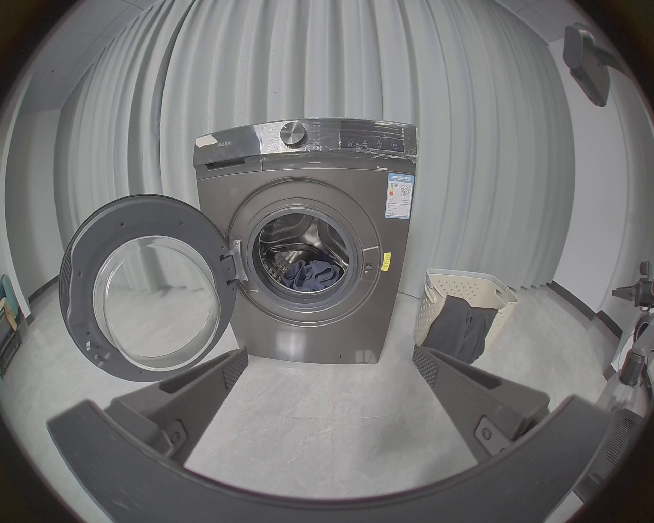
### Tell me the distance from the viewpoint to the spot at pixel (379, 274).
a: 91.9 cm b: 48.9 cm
b

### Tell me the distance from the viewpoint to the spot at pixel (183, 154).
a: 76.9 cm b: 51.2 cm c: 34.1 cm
a

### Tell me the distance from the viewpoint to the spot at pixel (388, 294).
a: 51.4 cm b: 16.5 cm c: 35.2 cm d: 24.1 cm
a

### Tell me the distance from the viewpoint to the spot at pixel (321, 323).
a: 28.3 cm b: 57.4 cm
b

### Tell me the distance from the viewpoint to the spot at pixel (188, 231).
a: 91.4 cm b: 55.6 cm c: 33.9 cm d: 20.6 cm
c

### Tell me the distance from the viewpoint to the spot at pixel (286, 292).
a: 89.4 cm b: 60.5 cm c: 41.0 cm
b

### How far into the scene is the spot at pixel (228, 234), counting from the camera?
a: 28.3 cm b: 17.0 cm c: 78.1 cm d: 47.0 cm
d

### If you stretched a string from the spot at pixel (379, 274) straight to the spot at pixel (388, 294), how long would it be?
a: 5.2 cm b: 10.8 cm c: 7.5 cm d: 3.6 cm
c

